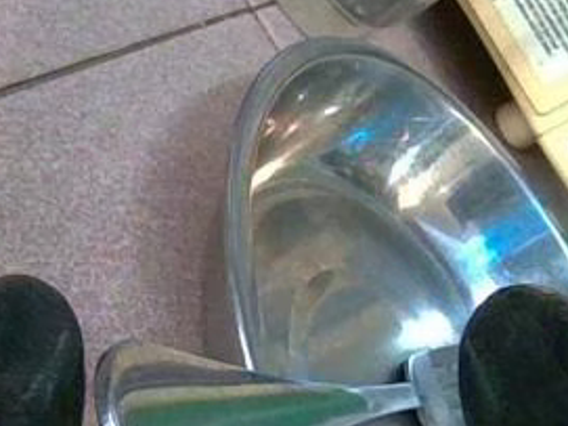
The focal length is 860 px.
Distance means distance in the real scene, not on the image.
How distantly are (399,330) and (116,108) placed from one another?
0.310 feet

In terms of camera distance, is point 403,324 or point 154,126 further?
point 403,324

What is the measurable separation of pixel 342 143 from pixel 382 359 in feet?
0.18

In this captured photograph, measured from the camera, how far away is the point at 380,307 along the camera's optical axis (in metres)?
0.22

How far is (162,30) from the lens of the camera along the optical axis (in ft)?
0.68

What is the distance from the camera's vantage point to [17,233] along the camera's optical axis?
14.7 cm

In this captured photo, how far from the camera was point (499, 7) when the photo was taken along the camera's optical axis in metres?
0.30

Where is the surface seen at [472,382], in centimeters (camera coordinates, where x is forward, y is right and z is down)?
(9.7, 2.1, 2.0)

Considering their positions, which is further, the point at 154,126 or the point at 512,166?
the point at 512,166

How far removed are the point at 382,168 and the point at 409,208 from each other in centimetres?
1.4

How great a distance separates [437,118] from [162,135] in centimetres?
8.0

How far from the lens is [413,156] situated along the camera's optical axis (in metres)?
0.23

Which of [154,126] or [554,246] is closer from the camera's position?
[154,126]

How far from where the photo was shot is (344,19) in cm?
26.4

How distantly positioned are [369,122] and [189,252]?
7.0 cm

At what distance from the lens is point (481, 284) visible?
24.3 cm

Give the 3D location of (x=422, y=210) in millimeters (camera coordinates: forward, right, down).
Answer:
(238, 38, 0)

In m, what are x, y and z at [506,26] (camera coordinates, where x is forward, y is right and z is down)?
(0.302, 0.075, -0.063)

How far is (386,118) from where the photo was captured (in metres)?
0.23

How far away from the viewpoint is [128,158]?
0.18 m

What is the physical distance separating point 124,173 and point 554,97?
0.18 metres
